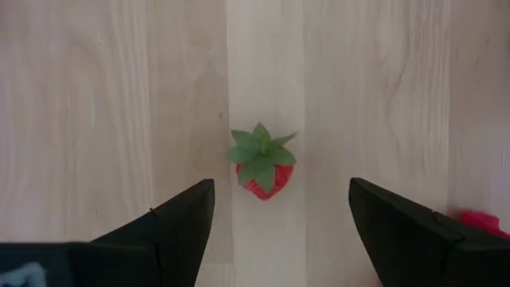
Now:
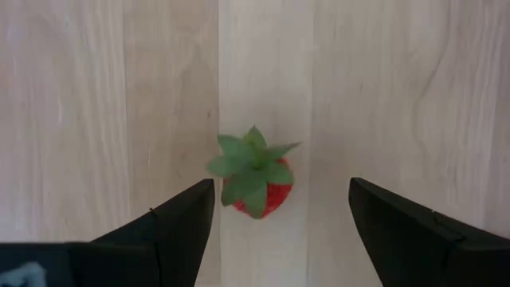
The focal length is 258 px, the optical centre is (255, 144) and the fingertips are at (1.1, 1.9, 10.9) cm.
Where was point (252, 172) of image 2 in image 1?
[261, 158]
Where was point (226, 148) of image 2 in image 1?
[239, 140]
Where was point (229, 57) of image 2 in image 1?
[236, 67]
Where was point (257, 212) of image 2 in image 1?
[266, 191]
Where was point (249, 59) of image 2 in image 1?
[253, 68]
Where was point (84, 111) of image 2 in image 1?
[114, 115]
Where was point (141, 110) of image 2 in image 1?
[163, 113]
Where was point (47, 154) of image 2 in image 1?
[81, 153]
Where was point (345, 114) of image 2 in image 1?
[332, 112]
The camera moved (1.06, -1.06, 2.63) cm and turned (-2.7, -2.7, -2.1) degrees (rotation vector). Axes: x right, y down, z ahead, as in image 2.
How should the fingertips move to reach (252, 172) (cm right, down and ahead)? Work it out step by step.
In image 1: (261, 158)
Lens distortion: small
With the camera's turn undone = (261, 158) rotated by (2.7, 2.7, 2.1) degrees = (273, 146)
Parallax in y = 146 - 172 = -26 px
Pixels from centre = 146 - 144 = 2 px
Depth = (focal length · move down - pixels from centre · move ahead) / parallax = (258 · (-1.06) - 2 · 2.63) / (-26) = (-273.48 - 5.26) / (-26) = -278.74 / (-26) = 10.7 cm
Right of the camera = (x - centre x) · depth / focal length = (252 - 255) · 10.7 / 258 = -0.1 cm
Down from the camera = (y - centre y) · depth / focal length = (172 - 144) · 10.7 / 258 = 1.2 cm
From the fingertips = (right, down, depth) - fingertips = (-0.1, 1.2, 10.7) - (1.1, 1.9, 10.9) = (-1.2, -0.7, -0.2) cm
If I closed now, would that point be between the fingertips? yes
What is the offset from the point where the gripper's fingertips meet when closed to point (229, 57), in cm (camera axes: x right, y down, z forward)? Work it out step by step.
In image 1: (236, 67)
Lens distortion: small
With the camera's turn undone = (236, 67) rotated by (2.7, 2.7, 2.1) degrees = (251, 53)
Parallax in x = 251 - 229 = 22 px
Pixels from centre = 251 - 255 = -4 px
Depth = (focal length · move right - pixels from centre · move ahead) / parallax = (258 · 1.06 - (-4) · 2.63) / 22 = (273.48 - (-10.52)) / 22 = 284 / 22 = 12.9 cm
Right of the camera = (x - centre x) · depth / focal length = (229 - 255) · 12.9 / 258 = -1.3 cm
Down from the camera = (y - centre y) · depth / focal length = (57 - 144) · 12.9 / 258 = -4.3 cm
From the fingertips = (right, down, depth) - fingertips = (-1.3, -4.3, 12.9) - (1.1, 1.9, 10.9) = (-2.4, -6.2, 2.0) cm
If I closed now, would that point be between the fingertips? no
